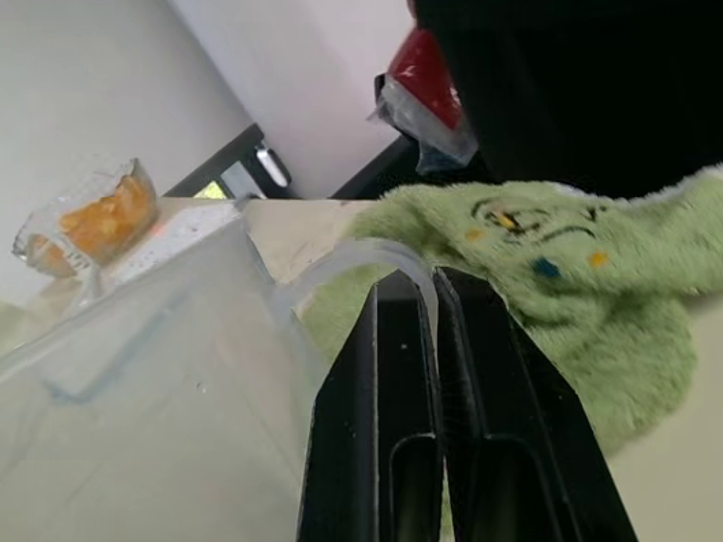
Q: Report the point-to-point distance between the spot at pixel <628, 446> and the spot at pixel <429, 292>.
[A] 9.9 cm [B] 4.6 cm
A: A
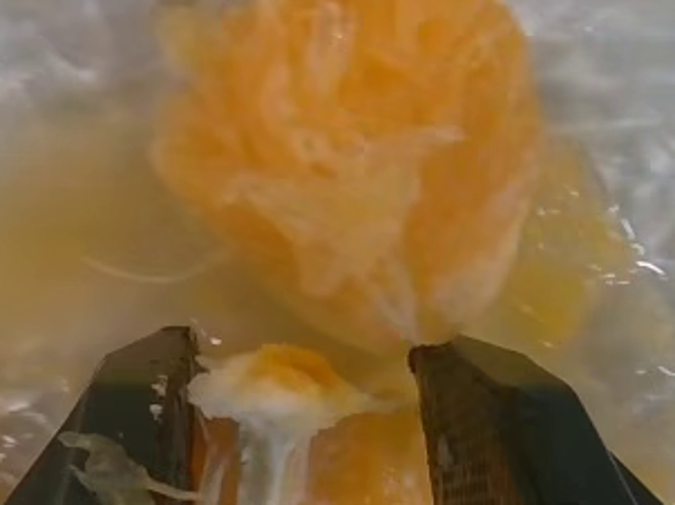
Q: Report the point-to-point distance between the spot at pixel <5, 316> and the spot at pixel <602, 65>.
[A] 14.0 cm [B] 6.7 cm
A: B
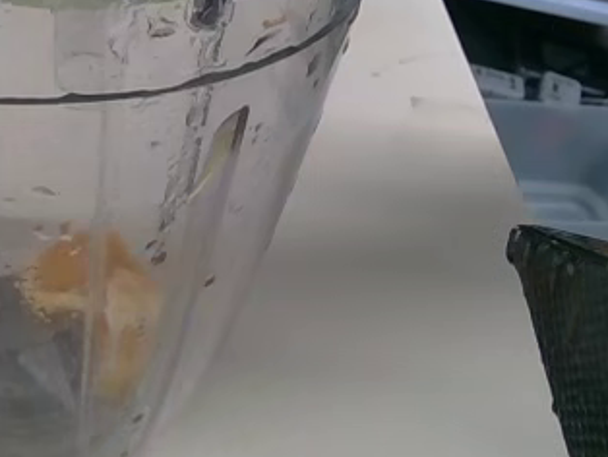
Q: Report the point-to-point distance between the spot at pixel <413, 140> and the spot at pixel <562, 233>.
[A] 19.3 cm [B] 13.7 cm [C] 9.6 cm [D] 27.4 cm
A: D
